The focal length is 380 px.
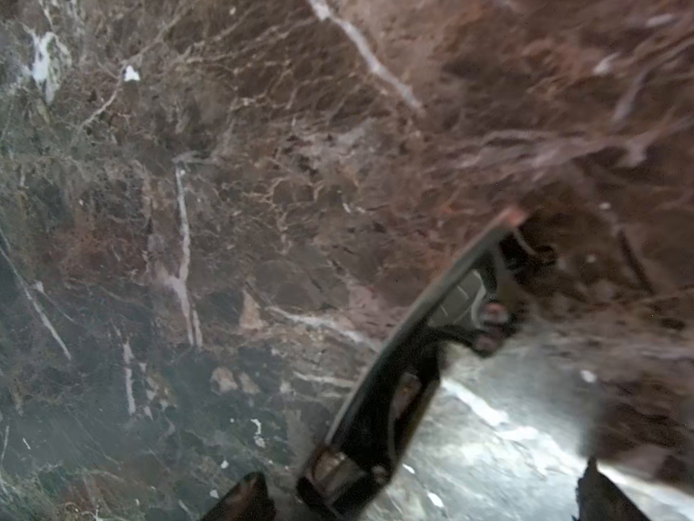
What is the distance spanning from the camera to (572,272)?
0.090 m

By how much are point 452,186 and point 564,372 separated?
5.7 centimetres

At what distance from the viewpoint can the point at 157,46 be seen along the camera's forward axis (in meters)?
0.160

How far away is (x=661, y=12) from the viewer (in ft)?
0.236

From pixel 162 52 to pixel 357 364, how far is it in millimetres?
130

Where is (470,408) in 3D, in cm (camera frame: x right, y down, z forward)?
(3.8, 4.2, 11.2)

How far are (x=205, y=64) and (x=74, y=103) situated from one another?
83mm

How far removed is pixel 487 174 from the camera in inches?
3.87

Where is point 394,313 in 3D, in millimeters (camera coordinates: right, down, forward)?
(16, 16, 122)

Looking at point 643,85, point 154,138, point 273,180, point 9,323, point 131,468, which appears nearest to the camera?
point 643,85

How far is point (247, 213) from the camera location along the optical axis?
15.0 cm

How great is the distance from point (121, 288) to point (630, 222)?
0.692 feet

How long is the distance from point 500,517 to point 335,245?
0.096 m

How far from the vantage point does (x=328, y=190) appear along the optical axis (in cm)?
12.8

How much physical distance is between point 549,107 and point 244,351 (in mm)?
137

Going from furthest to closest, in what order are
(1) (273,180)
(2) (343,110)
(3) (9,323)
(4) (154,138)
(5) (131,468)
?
(3) (9,323) > (5) (131,468) > (4) (154,138) > (1) (273,180) > (2) (343,110)

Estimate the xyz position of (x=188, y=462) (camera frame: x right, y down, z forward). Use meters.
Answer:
(-0.074, 0.091, 0.200)

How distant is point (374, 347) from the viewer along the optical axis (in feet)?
0.422

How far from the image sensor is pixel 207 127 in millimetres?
154

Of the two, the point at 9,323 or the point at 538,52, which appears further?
the point at 9,323

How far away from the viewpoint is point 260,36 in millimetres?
133

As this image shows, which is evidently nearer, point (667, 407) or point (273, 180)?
point (667, 407)

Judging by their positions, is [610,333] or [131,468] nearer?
[610,333]
